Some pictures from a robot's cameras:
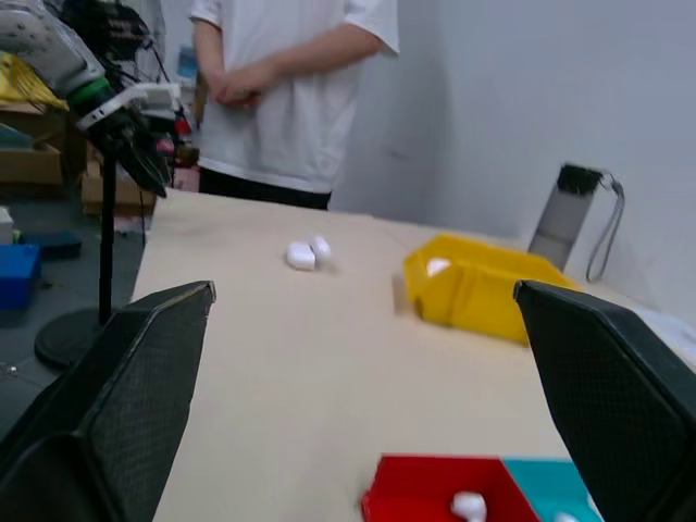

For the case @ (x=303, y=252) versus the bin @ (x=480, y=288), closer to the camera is the bin.
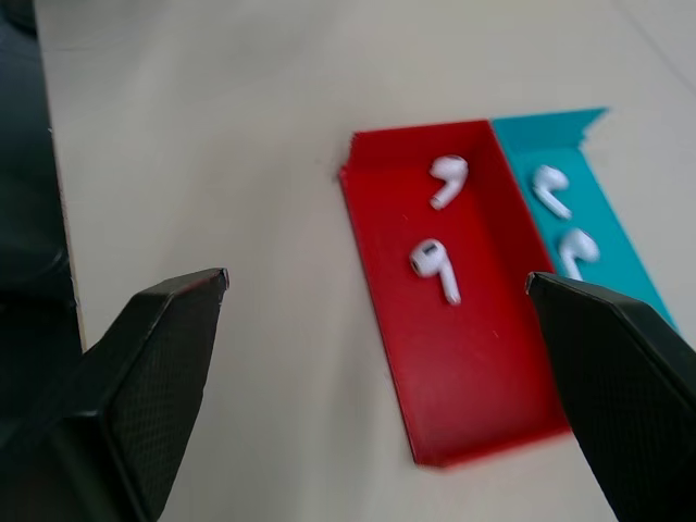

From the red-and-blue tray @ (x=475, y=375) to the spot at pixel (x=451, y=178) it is twelve centimetres.
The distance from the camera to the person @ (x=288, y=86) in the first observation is ninety-two centimetres.
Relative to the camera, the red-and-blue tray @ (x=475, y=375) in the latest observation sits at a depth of twenty-three centimetres.
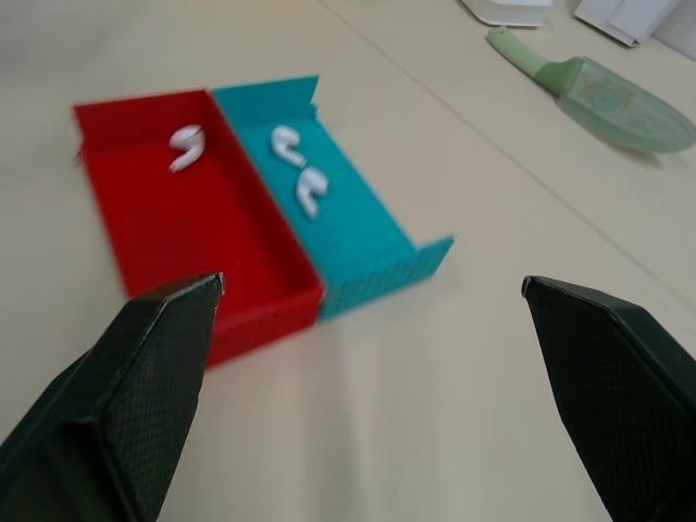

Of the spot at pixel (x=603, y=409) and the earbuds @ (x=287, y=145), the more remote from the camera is the earbuds @ (x=287, y=145).
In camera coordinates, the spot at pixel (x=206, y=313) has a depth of nine centimetres.
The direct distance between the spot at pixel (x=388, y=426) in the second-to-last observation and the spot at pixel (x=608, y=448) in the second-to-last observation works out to fifteen centimetres.
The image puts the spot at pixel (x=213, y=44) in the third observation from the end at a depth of ninety-two centimetres.
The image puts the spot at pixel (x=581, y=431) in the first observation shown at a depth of eight centimetres.
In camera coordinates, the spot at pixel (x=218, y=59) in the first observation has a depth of ninety-two centimetres.
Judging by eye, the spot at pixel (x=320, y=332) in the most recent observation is twenty-three centimetres from the camera.
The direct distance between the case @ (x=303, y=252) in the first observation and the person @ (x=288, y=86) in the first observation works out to fifty centimetres.
